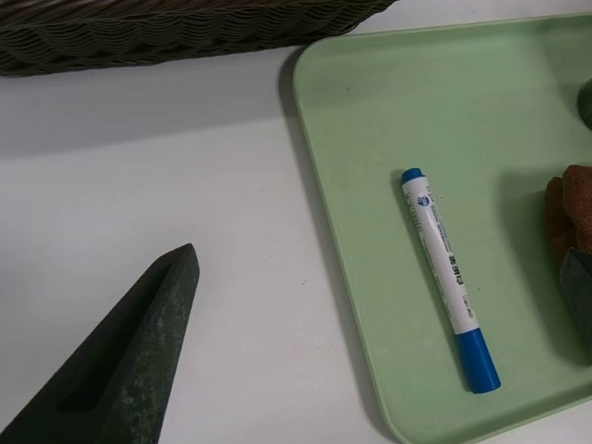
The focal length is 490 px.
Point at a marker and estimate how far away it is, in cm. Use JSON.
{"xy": [448, 275], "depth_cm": 29.8}
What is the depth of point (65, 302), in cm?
26.3
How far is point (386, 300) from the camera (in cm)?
30.2
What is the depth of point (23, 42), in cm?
23.2
